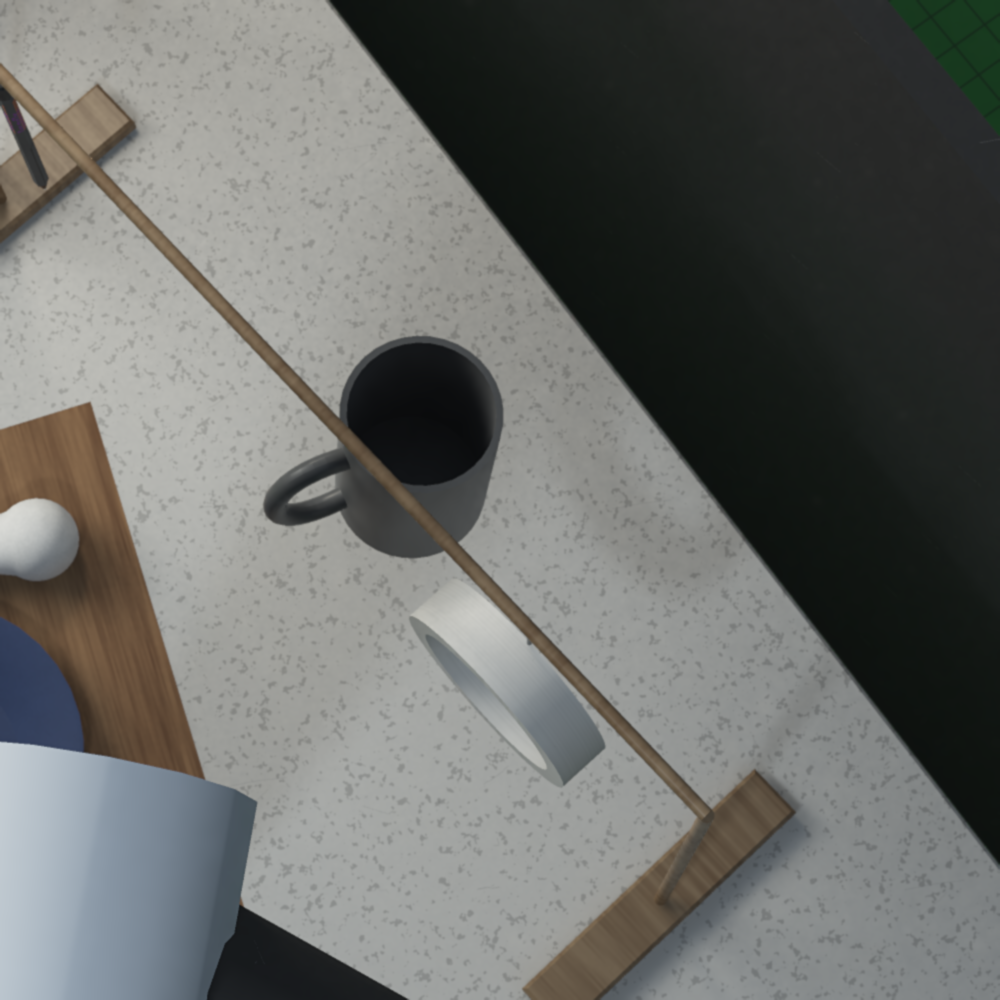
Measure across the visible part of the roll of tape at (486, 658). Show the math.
Real span ≈ 9.5 cm
Opposite edges: (431, 597), (584, 766)
Apparent span = sqrt((584 - 431)^2 + (766 - 597)^2) = 228 px
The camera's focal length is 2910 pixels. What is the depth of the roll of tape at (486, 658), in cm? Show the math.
Distance from the camera = focal length * real span / apparent span = 2910 * 9.5 / 228 = 121.2 cm
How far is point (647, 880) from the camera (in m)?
1.445
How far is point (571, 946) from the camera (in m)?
1.438
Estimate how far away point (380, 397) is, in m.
1.264
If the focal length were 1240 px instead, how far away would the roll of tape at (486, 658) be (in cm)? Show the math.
Distance from the camera = focal length * real span / apparent span = 1240 * 9.5 / 228 = 51.7 cm
